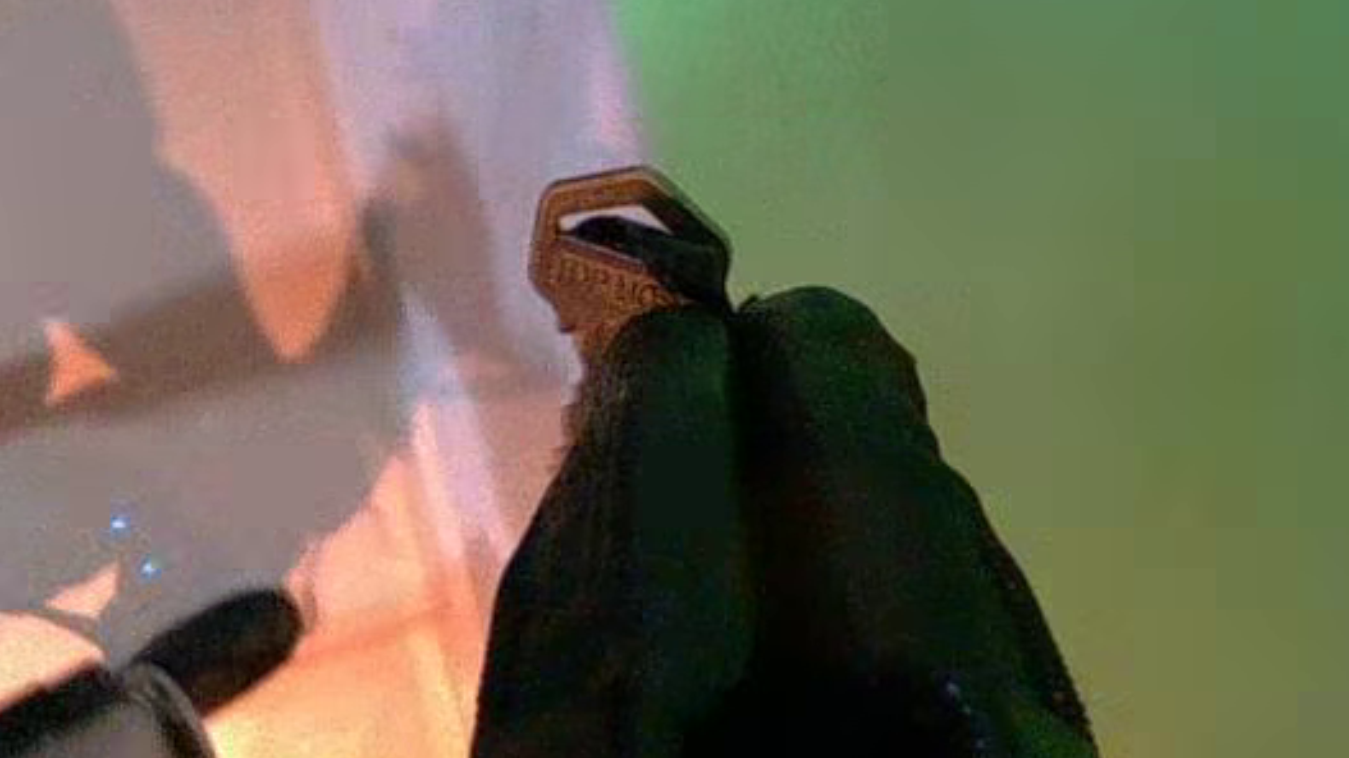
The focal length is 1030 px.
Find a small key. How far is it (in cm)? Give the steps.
Position in the image: (605, 267)
Endpoints: (536, 287), (704, 217)
Size in pixels = sqrt((704 - 536)**2 + (287 - 217)**2) = 182 px
Actual size ~ 1.9 cm
Depth = focal length * actual size / size in pixels = 1030 * 1.9 / 182 = 10.8 cm
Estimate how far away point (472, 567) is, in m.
0.555
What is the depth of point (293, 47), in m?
0.704
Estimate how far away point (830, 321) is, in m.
0.088
